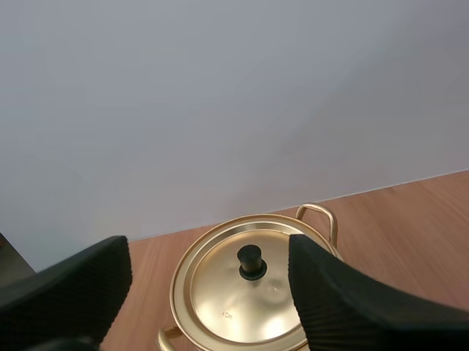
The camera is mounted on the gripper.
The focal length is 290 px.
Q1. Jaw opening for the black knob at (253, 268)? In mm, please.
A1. 23 mm

